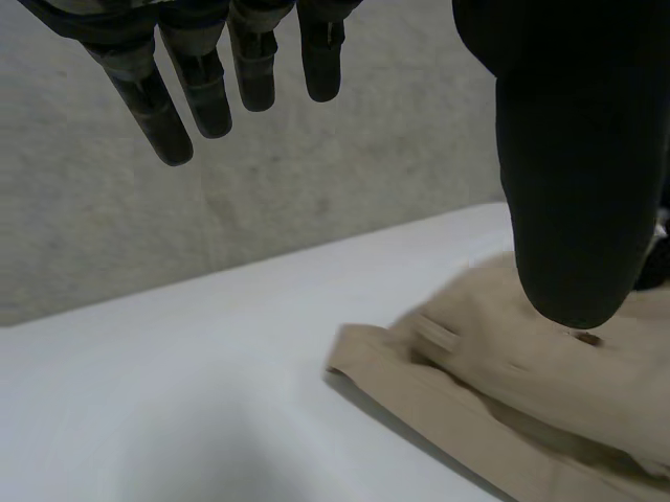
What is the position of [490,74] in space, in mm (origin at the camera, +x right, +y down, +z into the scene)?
(329, -384, 870)

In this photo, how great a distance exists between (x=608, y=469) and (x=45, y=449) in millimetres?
389

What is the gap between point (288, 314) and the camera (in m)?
0.51

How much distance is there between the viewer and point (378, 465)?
27.0cm

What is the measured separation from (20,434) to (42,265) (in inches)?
12.09

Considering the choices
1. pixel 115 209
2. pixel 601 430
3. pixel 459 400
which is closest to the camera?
pixel 601 430

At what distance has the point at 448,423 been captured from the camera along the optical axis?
275mm

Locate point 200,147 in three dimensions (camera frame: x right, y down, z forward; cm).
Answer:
(-20.8, -16.4, 63.0)

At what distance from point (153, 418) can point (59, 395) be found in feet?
0.39

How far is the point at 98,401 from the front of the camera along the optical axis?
371mm

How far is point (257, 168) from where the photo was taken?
68.0 centimetres

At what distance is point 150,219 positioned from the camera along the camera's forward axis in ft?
2.04

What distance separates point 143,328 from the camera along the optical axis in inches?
20.12

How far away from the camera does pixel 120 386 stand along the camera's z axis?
1.279 ft

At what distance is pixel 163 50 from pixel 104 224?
0.862ft

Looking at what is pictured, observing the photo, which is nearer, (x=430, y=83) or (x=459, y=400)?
(x=459, y=400)

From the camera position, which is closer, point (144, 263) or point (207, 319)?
point (207, 319)

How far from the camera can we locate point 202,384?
14.93 inches

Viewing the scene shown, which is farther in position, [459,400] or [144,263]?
[144,263]

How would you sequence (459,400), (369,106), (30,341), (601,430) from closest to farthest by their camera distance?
1. (601,430)
2. (459,400)
3. (30,341)
4. (369,106)

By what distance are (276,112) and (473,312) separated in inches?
19.86

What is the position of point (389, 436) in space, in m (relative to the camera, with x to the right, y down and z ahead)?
(0.039, 0.131, 0.294)

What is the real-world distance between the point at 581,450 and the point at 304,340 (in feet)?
0.88
